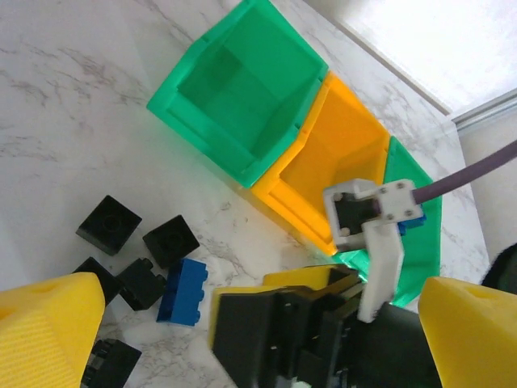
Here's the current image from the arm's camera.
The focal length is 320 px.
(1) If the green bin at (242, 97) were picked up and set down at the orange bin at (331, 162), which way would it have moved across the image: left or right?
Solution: right
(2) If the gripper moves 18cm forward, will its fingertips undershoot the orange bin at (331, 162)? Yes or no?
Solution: Yes
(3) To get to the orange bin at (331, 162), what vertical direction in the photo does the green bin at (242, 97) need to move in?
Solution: down
